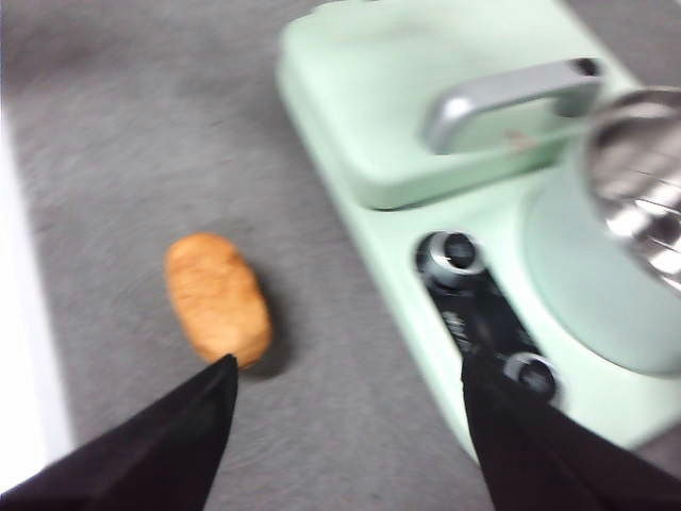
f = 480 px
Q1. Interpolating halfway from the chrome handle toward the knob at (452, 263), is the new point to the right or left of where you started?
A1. left

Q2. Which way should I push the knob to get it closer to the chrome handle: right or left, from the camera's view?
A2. right

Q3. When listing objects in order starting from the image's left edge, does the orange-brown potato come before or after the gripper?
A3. before

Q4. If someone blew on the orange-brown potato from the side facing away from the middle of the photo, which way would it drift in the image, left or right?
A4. right

